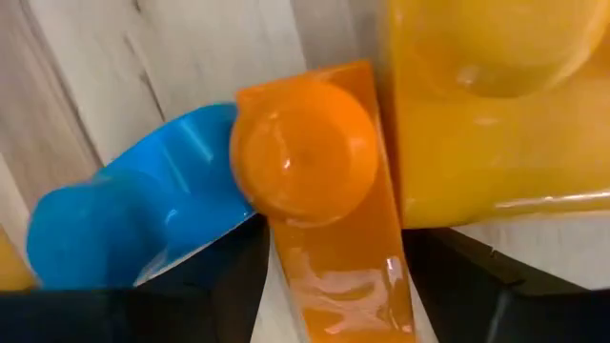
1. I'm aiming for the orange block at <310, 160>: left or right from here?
Left.
